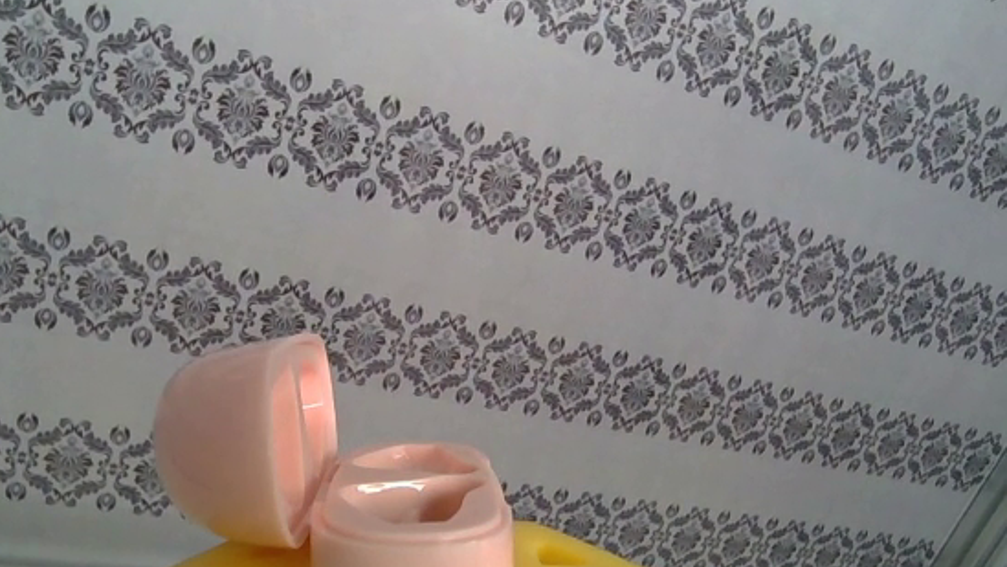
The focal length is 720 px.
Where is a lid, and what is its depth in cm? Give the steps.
Location: (246, 439)
Edge pixels: (238, 346), (253, 542)
Size in the image = sqrt((253 - 238)**2 + (542 - 346)**2) = 197 px
Physical size ~ 2.0 cm
Distance = focal length * physical size / size in the image = 720 * 2.0 / 197 = 7.3 cm
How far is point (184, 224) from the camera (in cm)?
46.3
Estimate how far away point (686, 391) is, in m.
0.61
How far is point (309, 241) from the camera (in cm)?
48.7
